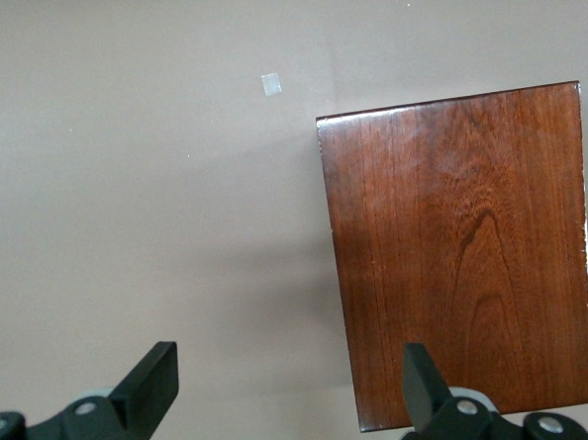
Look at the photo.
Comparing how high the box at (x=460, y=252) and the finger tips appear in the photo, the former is higher.
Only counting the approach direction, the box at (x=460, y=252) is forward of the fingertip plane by 8.8 inches.
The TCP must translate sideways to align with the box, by 6.2 inches right.
